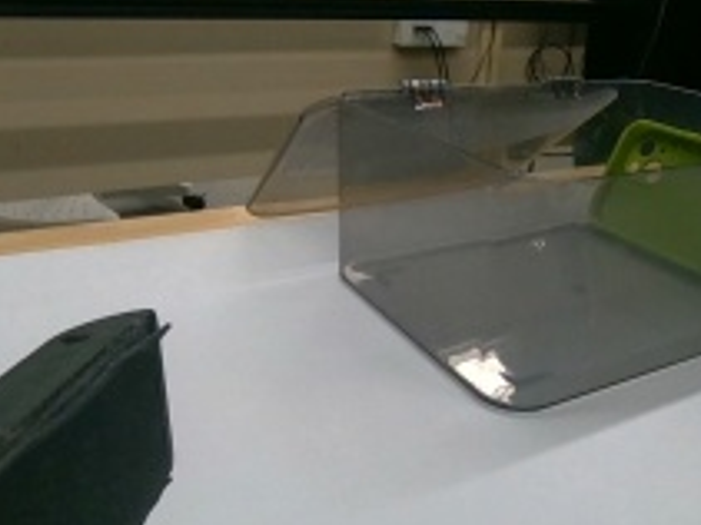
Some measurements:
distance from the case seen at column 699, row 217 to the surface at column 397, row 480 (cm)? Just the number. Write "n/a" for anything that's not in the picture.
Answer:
16.2
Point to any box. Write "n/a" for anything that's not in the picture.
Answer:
column 519, row 307
